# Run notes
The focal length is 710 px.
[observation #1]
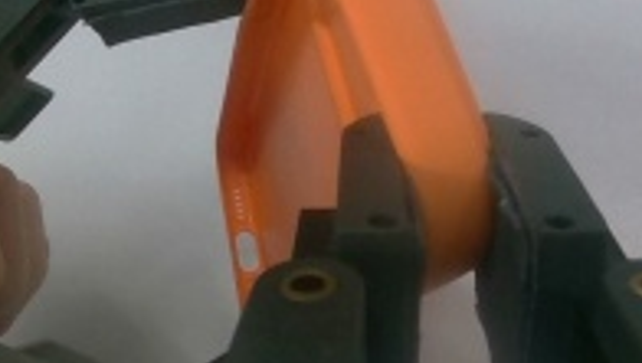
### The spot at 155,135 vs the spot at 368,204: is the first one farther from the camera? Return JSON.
{"result": true}

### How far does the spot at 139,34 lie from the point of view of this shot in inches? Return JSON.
{"result_in": 6.5}

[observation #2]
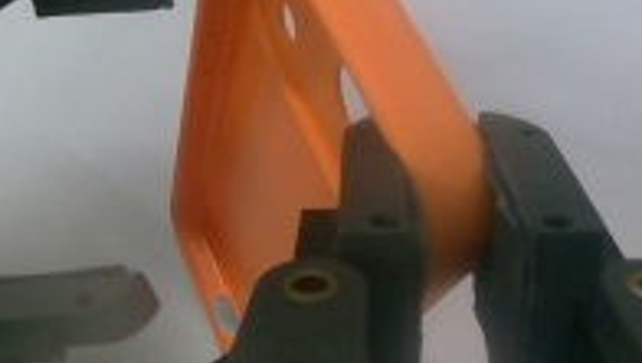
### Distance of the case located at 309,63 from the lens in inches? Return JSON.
{"result_in": 5.0}

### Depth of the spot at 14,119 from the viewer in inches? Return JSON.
{"result_in": 14.1}

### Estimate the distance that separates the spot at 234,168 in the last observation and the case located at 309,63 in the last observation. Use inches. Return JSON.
{"result_in": 2.6}

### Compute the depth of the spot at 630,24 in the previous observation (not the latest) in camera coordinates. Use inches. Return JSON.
{"result_in": 8.9}

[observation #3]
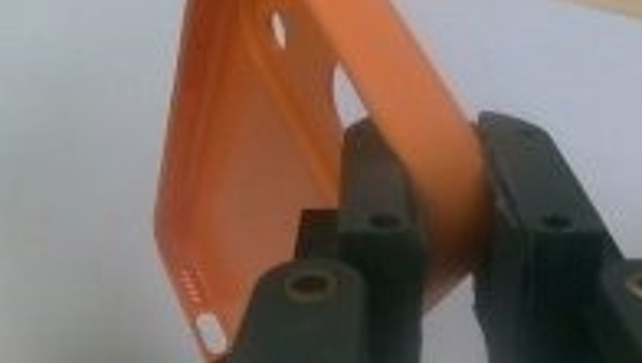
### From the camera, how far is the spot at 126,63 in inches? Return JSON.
{"result_in": 17.5}

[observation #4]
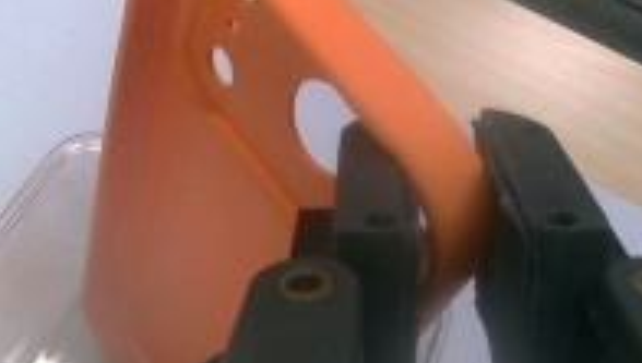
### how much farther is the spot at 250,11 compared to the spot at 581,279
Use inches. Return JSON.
{"result_in": 1.2}

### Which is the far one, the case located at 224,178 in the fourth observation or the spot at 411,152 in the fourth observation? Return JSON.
{"result": "case located at 224,178 in the fourth observation"}

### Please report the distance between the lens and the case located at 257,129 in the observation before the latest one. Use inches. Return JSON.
{"result_in": 6.5}

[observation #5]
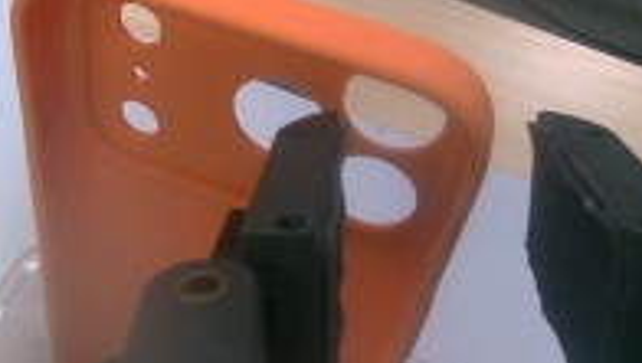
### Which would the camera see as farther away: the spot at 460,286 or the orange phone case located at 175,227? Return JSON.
{"result": "spot at 460,286"}

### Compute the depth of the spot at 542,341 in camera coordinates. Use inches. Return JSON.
{"result_in": 9.2}

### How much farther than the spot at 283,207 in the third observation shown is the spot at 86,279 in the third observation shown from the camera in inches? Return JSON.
{"result_in": 6.7}

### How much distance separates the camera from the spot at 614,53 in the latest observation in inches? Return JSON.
{"result_in": 50.1}

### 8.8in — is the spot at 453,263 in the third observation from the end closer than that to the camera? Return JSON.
{"result": true}

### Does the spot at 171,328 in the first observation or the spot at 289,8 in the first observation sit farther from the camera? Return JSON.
{"result": "spot at 171,328 in the first observation"}

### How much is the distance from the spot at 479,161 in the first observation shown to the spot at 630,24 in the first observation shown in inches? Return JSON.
{"result_in": 6.7}

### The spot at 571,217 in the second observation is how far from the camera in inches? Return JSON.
{"result_in": 2.8}

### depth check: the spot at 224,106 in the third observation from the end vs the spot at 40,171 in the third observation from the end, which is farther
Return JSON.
{"result": "spot at 40,171 in the third observation from the end"}

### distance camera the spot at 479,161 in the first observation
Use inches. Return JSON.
{"result_in": 3.4}

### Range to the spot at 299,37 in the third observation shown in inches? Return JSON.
{"result_in": 5.1}

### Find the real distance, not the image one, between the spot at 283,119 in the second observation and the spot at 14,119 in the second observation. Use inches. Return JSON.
{"result_in": 10.0}

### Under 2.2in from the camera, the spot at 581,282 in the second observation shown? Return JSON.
{"result": false}

